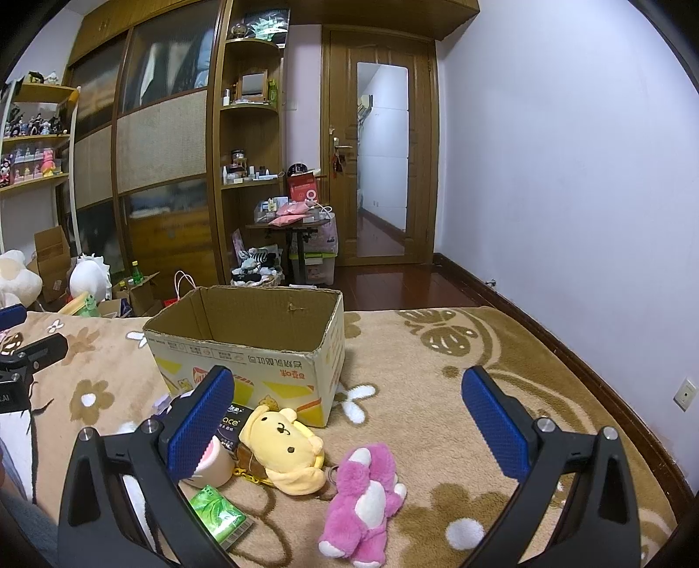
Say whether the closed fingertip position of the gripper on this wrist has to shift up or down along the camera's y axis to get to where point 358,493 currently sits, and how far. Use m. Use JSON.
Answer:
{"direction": "down", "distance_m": 0.118}

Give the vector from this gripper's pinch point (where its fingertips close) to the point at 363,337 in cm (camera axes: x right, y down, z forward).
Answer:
(2.3, 4.4, 32.5)

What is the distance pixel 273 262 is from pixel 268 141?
73.3cm

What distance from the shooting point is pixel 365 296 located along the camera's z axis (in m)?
1.711

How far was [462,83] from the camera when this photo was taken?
1.387 meters

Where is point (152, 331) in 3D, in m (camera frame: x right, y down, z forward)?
(-0.244, 0.051, 0.267)

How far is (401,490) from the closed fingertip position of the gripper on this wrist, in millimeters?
159

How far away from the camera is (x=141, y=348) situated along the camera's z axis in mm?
408

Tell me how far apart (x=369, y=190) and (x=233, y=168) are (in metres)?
1.067

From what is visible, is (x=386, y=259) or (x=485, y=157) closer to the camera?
(x=485, y=157)

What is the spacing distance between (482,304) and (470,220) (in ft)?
1.920

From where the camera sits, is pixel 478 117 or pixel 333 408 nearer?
pixel 333 408

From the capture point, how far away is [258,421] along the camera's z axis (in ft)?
0.795

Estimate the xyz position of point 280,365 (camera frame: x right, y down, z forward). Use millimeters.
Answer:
(-66, 72, 248)

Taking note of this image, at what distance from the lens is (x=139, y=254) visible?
132.3 cm

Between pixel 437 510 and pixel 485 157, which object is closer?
pixel 437 510

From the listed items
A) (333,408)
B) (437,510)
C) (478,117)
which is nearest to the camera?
(437,510)

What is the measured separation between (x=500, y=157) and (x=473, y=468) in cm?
159.9

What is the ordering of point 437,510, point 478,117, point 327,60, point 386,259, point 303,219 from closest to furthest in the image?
point 437,510
point 303,219
point 478,117
point 327,60
point 386,259

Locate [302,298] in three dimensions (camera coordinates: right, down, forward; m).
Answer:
(-0.065, 0.012, 0.378)

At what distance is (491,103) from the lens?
1181 millimetres

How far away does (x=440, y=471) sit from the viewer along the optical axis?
220 millimetres

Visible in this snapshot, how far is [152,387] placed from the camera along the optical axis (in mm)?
316

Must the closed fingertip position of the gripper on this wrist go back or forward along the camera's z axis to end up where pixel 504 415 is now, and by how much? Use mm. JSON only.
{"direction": "back", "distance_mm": 61}

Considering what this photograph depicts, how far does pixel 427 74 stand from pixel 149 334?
7.866ft

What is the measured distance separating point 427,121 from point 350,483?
88.59 inches

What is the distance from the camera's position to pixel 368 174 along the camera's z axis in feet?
6.376
